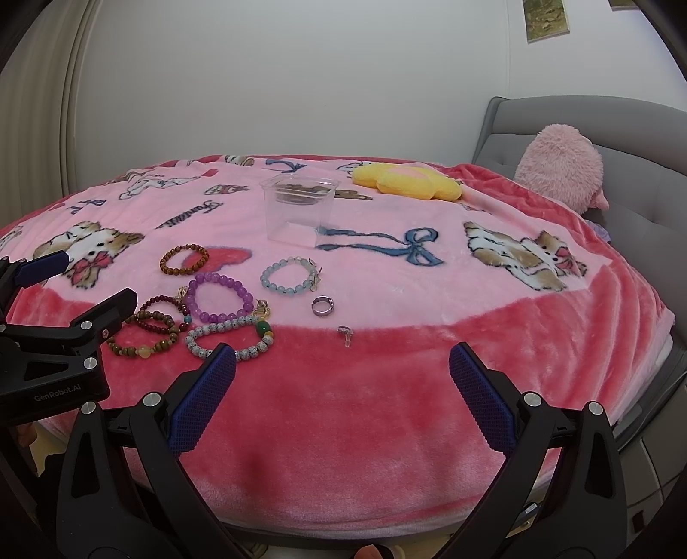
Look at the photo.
When you look at this photo, can you tell me which of the two, pixel x=538, y=272 or pixel x=235, y=96, is positioned farther away from the camera that took it? Tell me briefly.
Pixel x=235, y=96 lies farther out.
Guess how far pixel x=476, y=102 is from the lens. Tell me briefly.
About 122.4 cm from the camera.
Work out whether pixel x=199, y=88 or pixel x=277, y=408 is the more distant one. Tell me briefly.
That's pixel x=199, y=88.
Say the depth of pixel x=172, y=165. Tell me briefly.
It's about 103.7 cm away.
